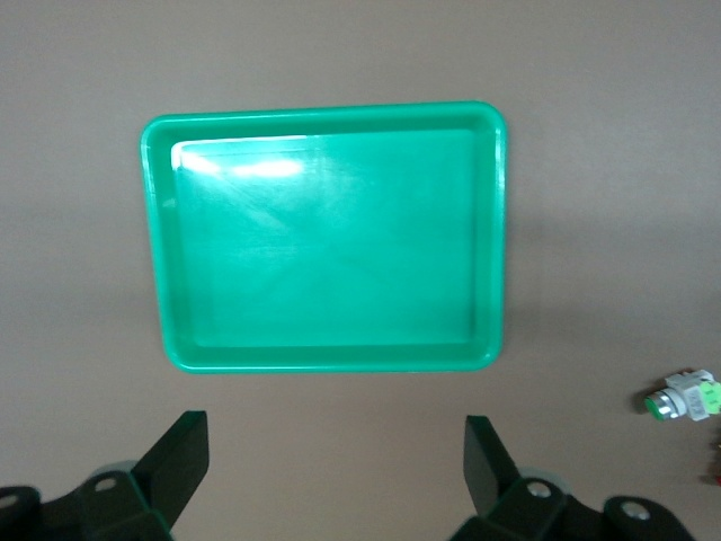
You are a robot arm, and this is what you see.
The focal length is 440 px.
1. how far forward must the claw go to be level with the green tray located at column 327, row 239
I need it in centimetres. No need to be exact. Just the number.
28
2. In the gripper's own coordinates, how far up or down is the green tray from its approach axis (centimetres)? No need to be exact. Just the number. Count down as positive.
-7
3. The green tray, left of the hand or right of it?
left
